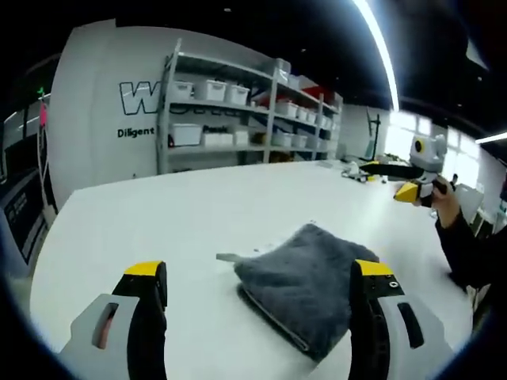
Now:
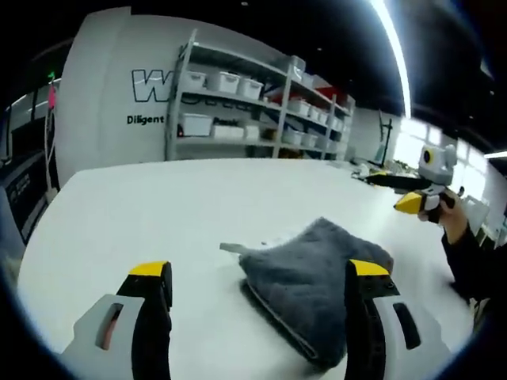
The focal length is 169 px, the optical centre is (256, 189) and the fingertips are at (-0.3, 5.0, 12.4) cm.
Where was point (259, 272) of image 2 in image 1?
[252, 278]
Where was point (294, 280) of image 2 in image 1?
[282, 283]
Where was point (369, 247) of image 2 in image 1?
[354, 248]
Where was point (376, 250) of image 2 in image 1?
[361, 250]
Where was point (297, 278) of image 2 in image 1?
[285, 281]
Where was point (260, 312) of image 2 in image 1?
[256, 313]
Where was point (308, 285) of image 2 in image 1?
[295, 286]
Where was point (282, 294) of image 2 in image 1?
[273, 295]
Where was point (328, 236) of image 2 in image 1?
[315, 240]
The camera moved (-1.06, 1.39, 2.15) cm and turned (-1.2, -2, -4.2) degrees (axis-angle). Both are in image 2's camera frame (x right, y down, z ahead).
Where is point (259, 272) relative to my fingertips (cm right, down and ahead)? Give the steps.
Match in image 1: (252, 278)
Lens distortion: small
Without the rotation = (252, 278) rotated by (1.2, 2, 4.2) degrees = (252, 273)
Parallax in x = 252 - 259 = -7 px, too small to triangulate
Depth by eye ≈ 17.4 cm
Right of the camera ≈ 0.3 cm
Down from the camera ≈ 9.4 cm
From the fingertips = (right, down, depth) - fingertips = (0.3, 9.4, 17.4) - (-0.3, 5.0, 12.4) = (0.6, 4.4, 5.0) cm
Would the fingertips close on that exact spot? no
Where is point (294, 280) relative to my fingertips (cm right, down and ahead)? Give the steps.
Match in image 1: (282, 283)
Lens distortion: too large to triangulate
Depth by eye ≈ 15.9 cm
Right of the camera ≈ 4.1 cm
Down from the camera ≈ 9.8 cm
From the fingertips = (right, down, depth) - fingertips = (4.1, 9.8, 15.9) - (-0.3, 5.0, 12.4) = (4.4, 4.8, 3.5) cm
Would the fingertips close on that exact spot? no
